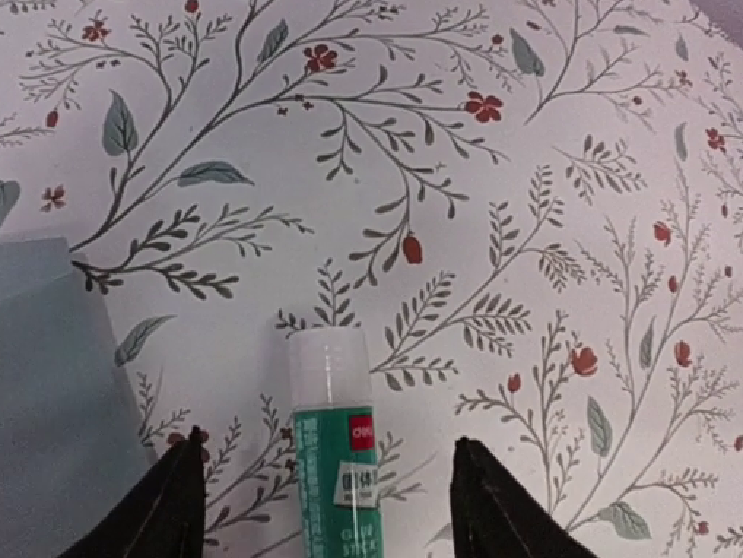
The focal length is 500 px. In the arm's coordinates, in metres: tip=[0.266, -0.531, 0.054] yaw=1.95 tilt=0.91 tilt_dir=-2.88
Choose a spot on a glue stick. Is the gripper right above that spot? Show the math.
Glue stick: pixel (340, 490)
Spot straight below the gripper: (311, 459)
Offset right in the image ≈ 0.008 m
Offset up in the image ≈ -0.009 m
Image right, in the arm's axes = (cos(yaw), sin(yaw)) = (cos(1.95), sin(1.95)) = (-0.370, 0.929)
Image up, in the arm's axes = (-sin(yaw), cos(yaw)) = (-0.929, -0.370)
Move = offset right * image right + offset up * image up = 0.008 * (-0.370, 0.929) + (-0.009) * (-0.929, -0.370) = (0.005, 0.011) m
Target = tip + move = (0.266, -0.531) + (0.005, 0.011) = (0.271, -0.520) m
Length of the move = sqrt(0.005^2 + 0.011^2) = 0.012 m
Lined up (within 0.02 m)? 0.012 < 0.02, so yes
